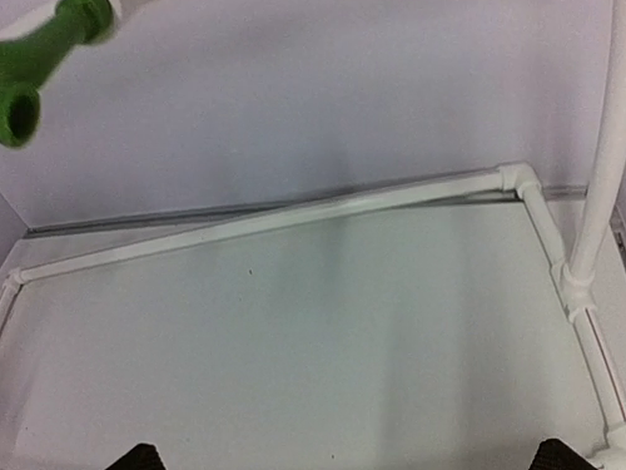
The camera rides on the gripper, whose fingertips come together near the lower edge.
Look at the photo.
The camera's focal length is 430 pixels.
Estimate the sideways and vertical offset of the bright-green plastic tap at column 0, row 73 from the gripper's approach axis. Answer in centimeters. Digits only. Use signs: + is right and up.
-12.4, 9.6
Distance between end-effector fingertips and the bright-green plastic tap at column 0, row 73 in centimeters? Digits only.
16.9
